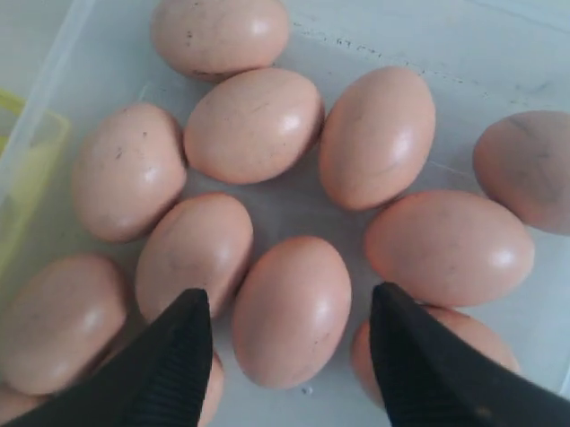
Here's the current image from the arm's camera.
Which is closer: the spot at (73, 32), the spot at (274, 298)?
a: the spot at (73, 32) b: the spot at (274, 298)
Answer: b
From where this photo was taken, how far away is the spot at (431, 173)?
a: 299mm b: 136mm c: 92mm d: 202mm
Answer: d
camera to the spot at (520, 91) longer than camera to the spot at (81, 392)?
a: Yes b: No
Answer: a
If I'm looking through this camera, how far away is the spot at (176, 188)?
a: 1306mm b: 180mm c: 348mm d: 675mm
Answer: b
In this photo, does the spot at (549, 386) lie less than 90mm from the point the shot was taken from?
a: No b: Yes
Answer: a
